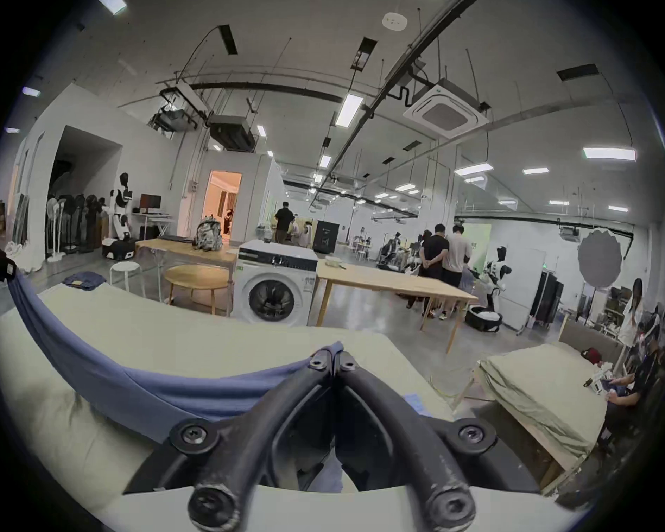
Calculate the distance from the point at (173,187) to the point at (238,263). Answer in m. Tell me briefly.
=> Best guess: 5.56 meters.
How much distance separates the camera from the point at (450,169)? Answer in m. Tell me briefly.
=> Somewhere near 5.70 meters.
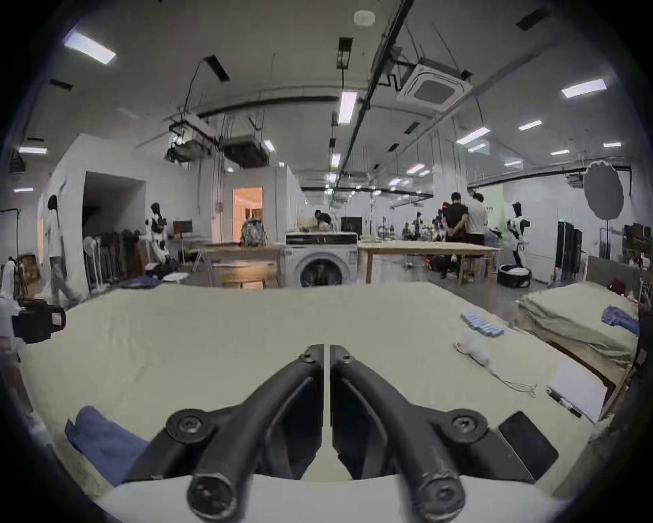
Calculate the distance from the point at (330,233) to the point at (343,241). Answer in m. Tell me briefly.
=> Best guess: 0.12 meters.
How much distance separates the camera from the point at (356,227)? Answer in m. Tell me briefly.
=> Somewhere near 8.28 meters.
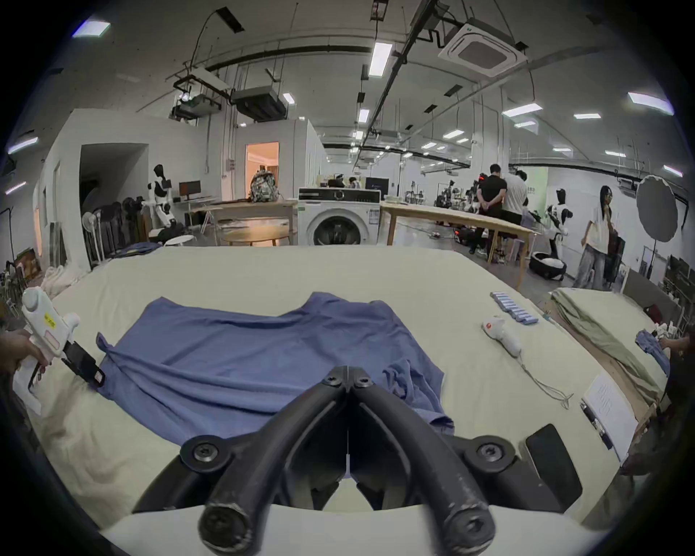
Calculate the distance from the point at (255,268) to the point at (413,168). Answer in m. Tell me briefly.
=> Best guess: 8.50 meters.
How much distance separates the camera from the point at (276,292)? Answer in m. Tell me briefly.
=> Somewhere near 0.54 meters.
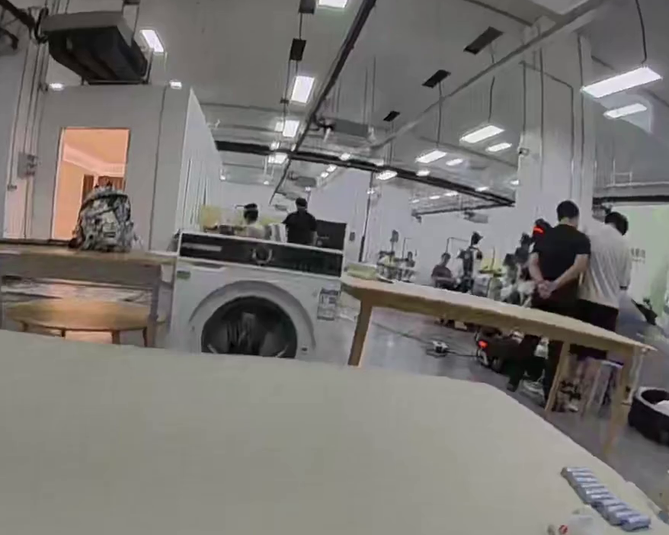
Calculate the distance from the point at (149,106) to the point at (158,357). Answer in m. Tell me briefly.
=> Best guess: 6.20 meters.
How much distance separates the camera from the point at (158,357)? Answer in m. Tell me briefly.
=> Somewhere near 0.88 meters.
